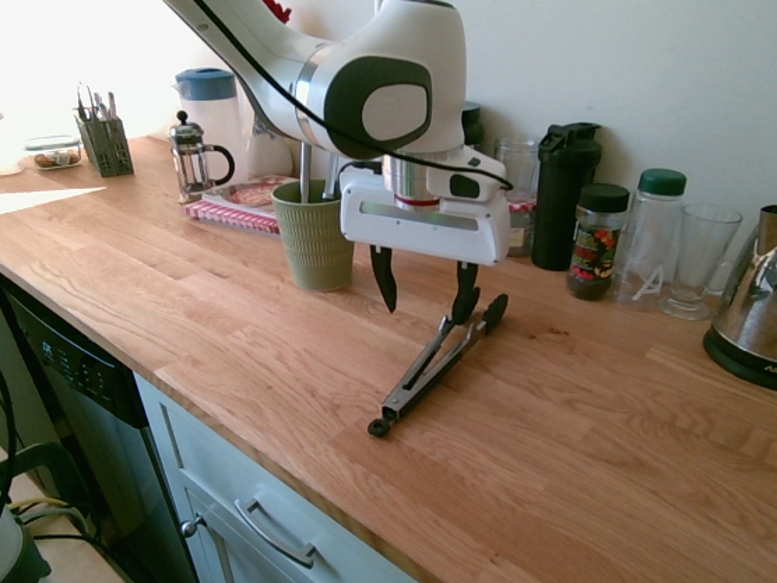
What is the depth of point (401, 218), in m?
0.622
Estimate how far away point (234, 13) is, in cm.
47.5
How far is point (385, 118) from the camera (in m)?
0.475
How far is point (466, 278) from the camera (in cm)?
63.7
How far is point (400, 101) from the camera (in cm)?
47.7
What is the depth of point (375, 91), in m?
0.459
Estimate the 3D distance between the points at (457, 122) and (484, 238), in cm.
12.1
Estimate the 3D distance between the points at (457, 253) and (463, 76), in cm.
18.1
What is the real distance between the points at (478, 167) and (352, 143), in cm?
14.9
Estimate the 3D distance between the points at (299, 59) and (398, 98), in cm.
9.9
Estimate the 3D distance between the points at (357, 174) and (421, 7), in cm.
19.5
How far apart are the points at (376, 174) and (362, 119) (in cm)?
15.7
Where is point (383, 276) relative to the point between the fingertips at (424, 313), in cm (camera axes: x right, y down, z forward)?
-5.1, -4.6, -1.9
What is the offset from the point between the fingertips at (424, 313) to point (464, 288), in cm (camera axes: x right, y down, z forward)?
4.6, -2.8, -5.7
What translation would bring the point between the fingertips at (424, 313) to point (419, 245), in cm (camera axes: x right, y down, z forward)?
-0.7, -7.6, -7.2
